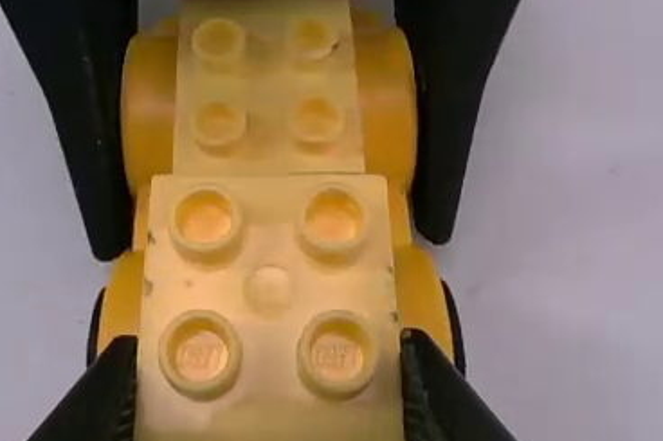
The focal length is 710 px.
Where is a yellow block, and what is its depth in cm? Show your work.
Location: (269, 414)
Endpoints: (139, 357), (397, 357)
Size in the image = 397 - 139 = 258 px
True size ≈ 3.1 cm
Distance from the camera = focal length * true size / size in the image = 710 * 3.1 / 258 = 8.5 cm
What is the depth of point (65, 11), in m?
0.11
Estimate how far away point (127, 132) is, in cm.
12.2
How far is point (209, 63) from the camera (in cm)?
11.8
